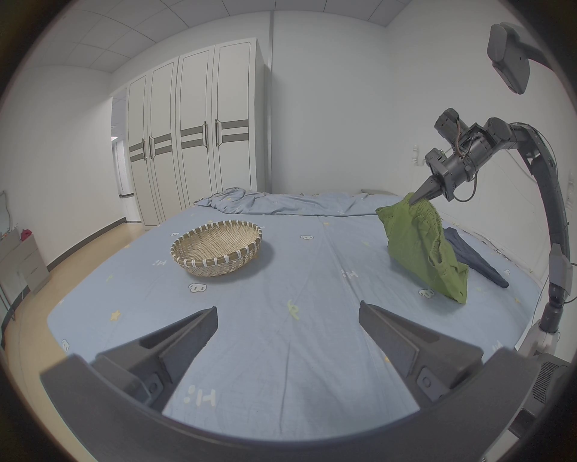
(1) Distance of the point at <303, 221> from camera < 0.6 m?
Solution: no
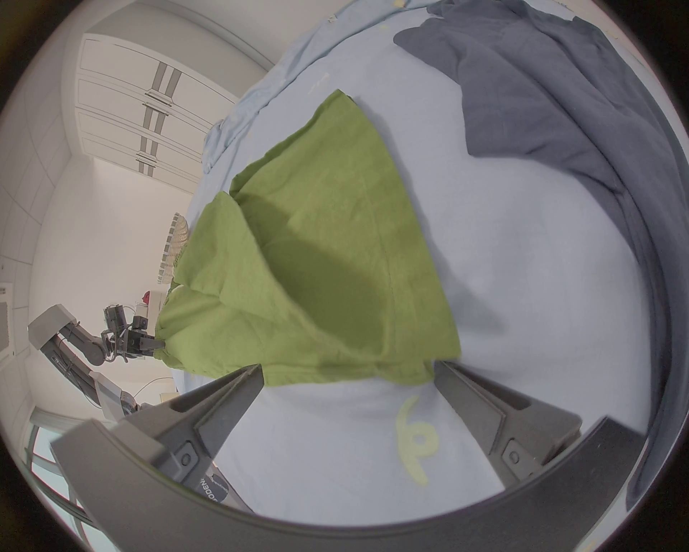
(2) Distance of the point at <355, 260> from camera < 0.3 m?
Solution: yes
